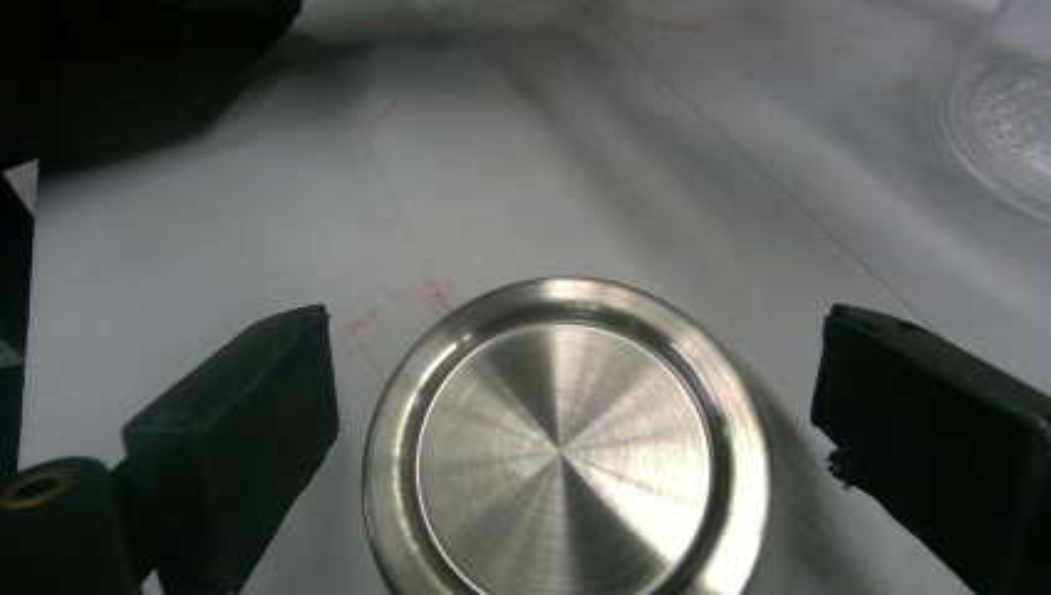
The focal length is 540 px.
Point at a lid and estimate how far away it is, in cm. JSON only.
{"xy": [566, 462], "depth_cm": 9.4}
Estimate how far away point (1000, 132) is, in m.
0.142
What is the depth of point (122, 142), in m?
0.186
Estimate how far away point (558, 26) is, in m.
0.191
